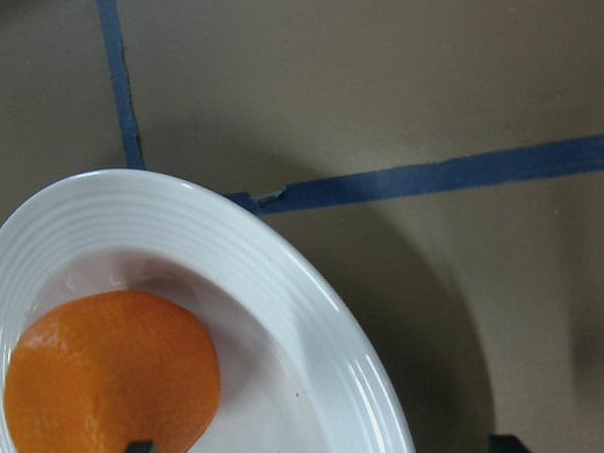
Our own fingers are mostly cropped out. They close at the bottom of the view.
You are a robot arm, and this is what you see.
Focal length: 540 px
The round plate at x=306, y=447 lies ahead of the gripper tips, along the gripper axis, by 4.2 centimetres.
Relative to the camera, the orange sits at a depth of 17.5 centimetres.
Measured against the claw, the orange lies left.
